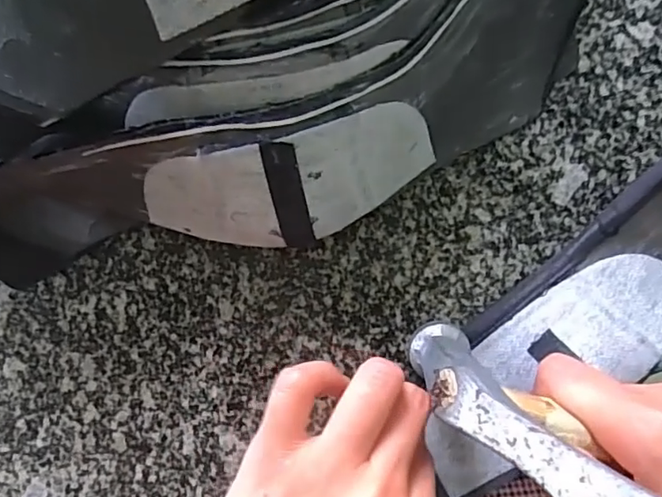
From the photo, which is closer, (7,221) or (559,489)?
(559,489)

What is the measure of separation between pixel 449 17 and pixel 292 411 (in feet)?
0.587

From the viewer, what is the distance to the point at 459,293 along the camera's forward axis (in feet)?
0.952

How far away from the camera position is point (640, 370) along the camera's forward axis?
0.270 m

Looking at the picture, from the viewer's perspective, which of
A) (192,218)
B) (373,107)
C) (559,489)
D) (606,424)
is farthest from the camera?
(192,218)

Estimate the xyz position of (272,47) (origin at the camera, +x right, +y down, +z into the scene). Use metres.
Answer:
(-0.024, -0.079, 0.224)

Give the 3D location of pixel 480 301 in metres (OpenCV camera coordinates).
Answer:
(0.076, 0.028, 0.289)

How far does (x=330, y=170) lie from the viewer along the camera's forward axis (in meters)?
0.244

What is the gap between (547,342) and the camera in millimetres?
266

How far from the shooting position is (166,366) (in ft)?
0.957

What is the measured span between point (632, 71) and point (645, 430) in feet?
0.611

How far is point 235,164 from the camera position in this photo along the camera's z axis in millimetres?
234

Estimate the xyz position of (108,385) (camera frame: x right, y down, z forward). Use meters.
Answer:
(-0.123, 0.075, 0.292)

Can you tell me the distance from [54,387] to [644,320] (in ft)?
1.011

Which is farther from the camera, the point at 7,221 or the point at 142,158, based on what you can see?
the point at 7,221

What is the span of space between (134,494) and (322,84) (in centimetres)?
23.2

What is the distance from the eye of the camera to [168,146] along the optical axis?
239mm

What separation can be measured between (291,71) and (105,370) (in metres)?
0.188

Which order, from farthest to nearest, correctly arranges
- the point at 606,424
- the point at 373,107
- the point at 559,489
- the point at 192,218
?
the point at 192,218
the point at 373,107
the point at 606,424
the point at 559,489

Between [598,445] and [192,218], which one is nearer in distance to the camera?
[598,445]

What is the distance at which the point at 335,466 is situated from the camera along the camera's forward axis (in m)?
0.196

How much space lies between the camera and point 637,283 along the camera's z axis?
278mm

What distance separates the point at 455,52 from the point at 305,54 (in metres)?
0.080
